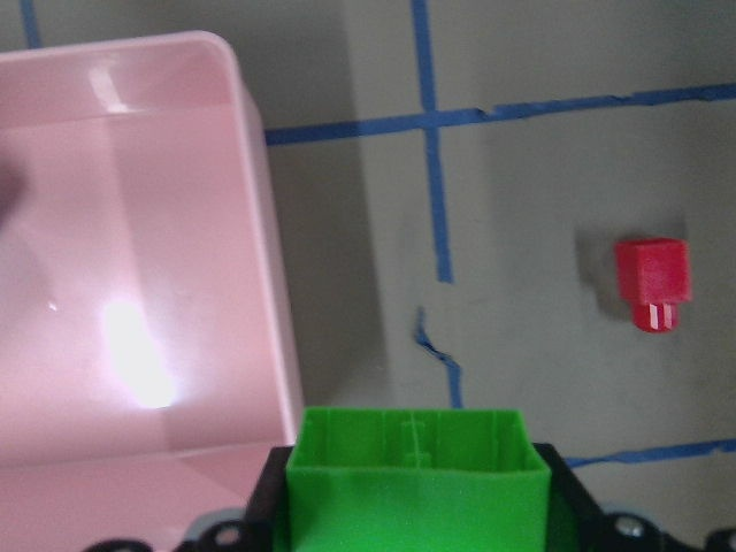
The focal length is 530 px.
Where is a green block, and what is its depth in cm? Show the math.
Position in the image: (382, 480)
Edges: (288, 480), (549, 480)
Size in the image = 549 - 288 = 261 px
Real size: about 6.4 cm
Depth = focal length * real size / size in the image = 530 * 6.4 / 261 = 13.0 cm
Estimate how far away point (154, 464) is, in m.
0.359
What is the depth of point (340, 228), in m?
0.349
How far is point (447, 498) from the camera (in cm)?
12.8
